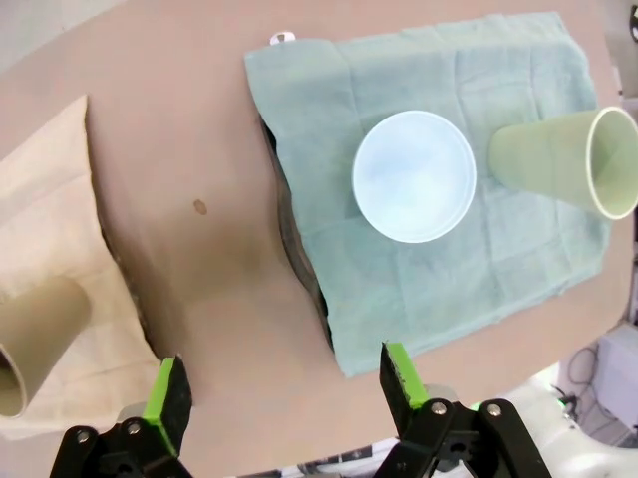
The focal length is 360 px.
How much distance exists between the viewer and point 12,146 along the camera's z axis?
300 millimetres

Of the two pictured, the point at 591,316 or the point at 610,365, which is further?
the point at 610,365

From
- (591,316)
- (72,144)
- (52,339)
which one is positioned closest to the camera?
(52,339)

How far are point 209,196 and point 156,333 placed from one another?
0.16 m

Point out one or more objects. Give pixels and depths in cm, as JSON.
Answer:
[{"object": "blue bowl", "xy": [416, 176], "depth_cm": 29.9}]

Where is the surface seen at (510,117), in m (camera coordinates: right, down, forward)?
(0.221, -0.144, 0.342)

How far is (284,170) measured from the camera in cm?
31.9

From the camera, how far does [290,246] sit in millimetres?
323

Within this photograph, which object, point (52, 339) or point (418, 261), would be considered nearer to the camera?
point (52, 339)

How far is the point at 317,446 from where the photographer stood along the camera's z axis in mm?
423

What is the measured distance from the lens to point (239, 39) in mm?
307

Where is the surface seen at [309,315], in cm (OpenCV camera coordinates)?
(-0.2, 7.3, 37.8)

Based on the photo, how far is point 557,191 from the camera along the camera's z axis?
255 mm

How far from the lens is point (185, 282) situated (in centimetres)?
35.7

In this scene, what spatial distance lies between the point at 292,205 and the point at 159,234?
0.452 ft

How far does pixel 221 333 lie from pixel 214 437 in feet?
0.51

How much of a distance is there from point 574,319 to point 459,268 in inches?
9.69

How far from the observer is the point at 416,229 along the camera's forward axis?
0.31 metres
